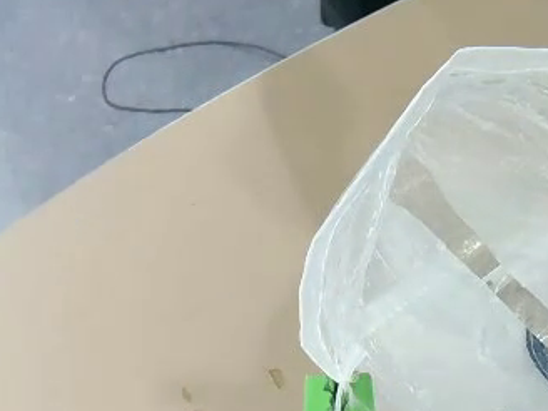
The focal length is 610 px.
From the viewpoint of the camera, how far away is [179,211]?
40.9 cm

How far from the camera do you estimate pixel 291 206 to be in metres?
0.398

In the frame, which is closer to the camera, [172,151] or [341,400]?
[341,400]

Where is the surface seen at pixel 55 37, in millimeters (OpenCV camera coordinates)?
(-631, -480, 1621)

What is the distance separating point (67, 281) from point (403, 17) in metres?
0.306

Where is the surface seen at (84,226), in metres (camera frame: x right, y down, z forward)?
(-0.135, 0.013, 0.417)

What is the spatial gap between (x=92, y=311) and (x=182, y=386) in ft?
0.269

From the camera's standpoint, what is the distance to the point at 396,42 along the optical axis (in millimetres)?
424

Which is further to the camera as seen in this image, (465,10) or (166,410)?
(465,10)

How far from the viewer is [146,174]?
421 millimetres

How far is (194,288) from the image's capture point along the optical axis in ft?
1.283

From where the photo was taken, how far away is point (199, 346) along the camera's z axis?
37.9cm

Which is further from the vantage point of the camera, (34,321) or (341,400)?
(34,321)

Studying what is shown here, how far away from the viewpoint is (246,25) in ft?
4.995

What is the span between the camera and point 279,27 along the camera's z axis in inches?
59.21

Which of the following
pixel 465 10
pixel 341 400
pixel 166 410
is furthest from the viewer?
pixel 465 10

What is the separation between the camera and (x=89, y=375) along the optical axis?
1.261ft

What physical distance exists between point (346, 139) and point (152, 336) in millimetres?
184

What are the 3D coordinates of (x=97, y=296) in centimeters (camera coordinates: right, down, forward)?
(-12.1, 6.0, 40.0)

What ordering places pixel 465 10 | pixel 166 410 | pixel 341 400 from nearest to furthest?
pixel 341 400 → pixel 166 410 → pixel 465 10

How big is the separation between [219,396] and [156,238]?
11.4 cm

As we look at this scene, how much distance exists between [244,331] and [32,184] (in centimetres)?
127.6

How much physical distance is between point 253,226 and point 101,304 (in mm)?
117
